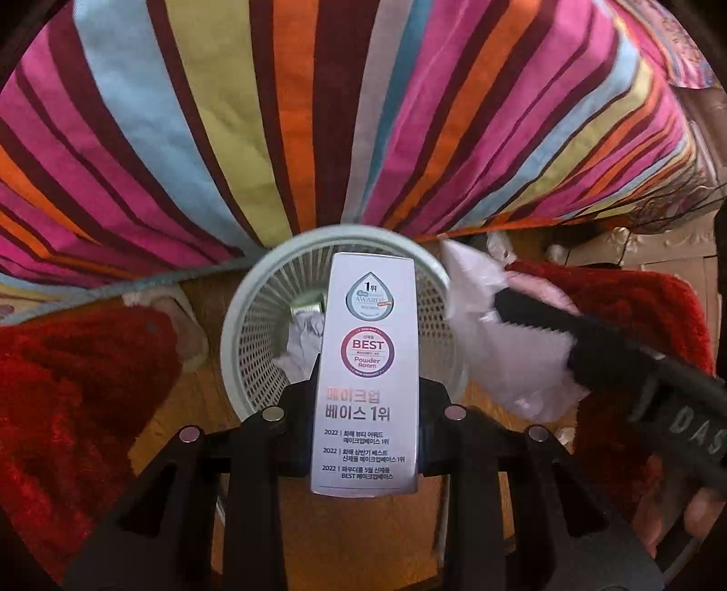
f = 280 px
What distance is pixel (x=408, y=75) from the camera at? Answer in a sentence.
I'd estimate 102 millimeters.
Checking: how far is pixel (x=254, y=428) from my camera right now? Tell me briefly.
65 millimeters from the camera.
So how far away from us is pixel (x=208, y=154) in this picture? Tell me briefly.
Depth: 120 millimeters.
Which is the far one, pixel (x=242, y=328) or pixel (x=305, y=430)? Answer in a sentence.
Pixel (x=242, y=328) is farther.
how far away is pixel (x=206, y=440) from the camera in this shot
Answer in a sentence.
Pixel (x=206, y=440) sits about 63 millimeters away.
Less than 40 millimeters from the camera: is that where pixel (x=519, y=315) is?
Nope.
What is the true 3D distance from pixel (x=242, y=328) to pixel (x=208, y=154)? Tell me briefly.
169 millimeters
